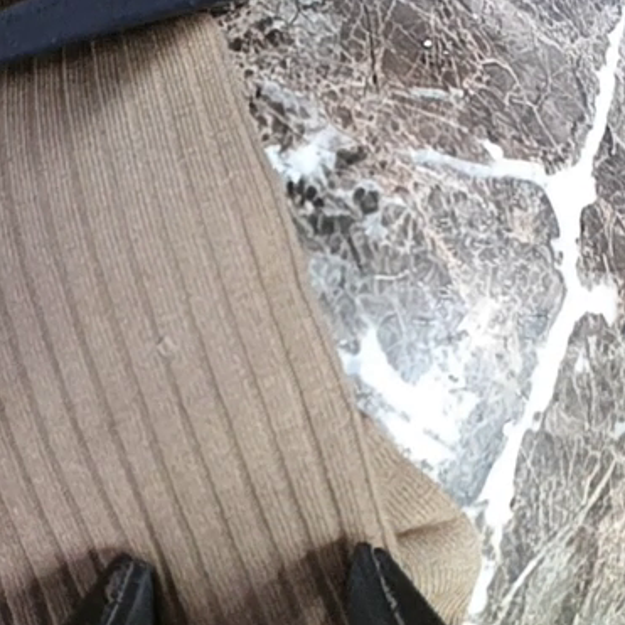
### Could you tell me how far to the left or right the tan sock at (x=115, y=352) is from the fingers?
left: 2.5 centimetres

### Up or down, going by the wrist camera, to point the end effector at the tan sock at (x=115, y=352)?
up

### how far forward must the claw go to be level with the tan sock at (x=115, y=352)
2.4 centimetres

